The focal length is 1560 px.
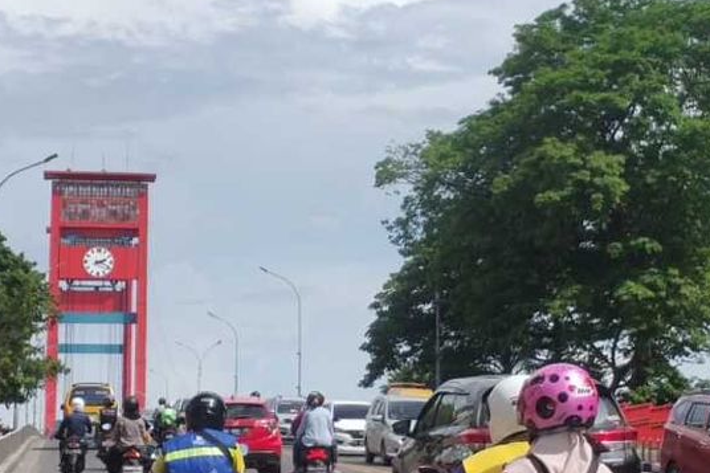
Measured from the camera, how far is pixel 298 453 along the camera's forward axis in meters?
24.1

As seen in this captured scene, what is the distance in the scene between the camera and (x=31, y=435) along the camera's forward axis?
64380mm

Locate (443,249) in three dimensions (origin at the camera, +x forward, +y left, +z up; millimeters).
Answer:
(51786, -2919, -439)

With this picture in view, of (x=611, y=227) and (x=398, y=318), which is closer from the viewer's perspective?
(x=611, y=227)

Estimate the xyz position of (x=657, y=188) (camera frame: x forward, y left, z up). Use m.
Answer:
(46.28, -9.00, 1.42)

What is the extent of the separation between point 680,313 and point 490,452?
41.5 m

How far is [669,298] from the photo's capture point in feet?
150

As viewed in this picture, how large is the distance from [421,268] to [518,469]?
2337 inches

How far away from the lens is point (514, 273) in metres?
49.5

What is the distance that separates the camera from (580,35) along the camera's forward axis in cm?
4988

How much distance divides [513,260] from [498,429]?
4364cm

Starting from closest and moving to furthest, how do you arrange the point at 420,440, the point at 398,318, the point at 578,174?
the point at 420,440, the point at 578,174, the point at 398,318

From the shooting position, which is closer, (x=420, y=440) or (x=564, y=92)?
(x=420, y=440)

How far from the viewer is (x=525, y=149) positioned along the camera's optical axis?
48157mm

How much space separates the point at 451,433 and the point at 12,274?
5867 centimetres

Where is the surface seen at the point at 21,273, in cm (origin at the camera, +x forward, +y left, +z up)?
(7394, 1565, -174)

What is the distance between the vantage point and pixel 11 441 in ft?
129

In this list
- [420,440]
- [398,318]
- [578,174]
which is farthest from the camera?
[398,318]

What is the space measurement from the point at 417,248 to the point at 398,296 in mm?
10999

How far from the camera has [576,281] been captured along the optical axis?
4806 centimetres

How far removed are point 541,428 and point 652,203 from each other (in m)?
42.6

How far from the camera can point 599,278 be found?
4757cm
